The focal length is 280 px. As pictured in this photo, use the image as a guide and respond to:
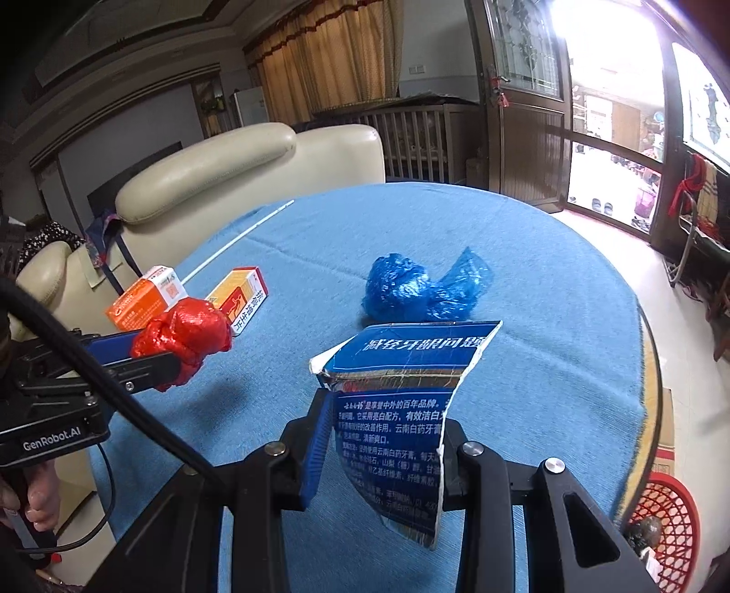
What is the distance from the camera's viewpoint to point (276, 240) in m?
0.509

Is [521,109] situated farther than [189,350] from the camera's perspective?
Yes

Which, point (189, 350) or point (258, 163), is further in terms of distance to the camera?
point (258, 163)

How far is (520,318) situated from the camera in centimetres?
27.0

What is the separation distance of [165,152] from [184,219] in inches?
152.86

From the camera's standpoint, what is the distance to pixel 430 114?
1535mm

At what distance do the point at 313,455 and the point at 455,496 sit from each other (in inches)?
1.72

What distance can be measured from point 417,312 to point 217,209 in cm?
62.1

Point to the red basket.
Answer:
[671, 516]

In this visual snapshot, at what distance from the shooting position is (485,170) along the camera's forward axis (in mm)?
1506

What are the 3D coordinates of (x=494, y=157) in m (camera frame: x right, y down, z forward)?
(0.775, -1.023, 1.399)

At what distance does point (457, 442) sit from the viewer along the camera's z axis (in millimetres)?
83

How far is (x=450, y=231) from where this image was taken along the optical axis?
1.422 ft

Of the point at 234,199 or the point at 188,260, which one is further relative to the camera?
the point at 234,199

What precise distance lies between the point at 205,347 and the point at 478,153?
2229 millimetres

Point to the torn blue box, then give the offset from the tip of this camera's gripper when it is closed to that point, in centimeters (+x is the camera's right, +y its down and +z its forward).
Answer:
[406,411], offset (1.1, -0.8, -4.4)

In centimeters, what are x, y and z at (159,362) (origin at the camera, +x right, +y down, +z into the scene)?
(-11.6, 2.3, 12.1)

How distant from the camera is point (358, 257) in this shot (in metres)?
0.407

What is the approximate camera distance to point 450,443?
8.2cm
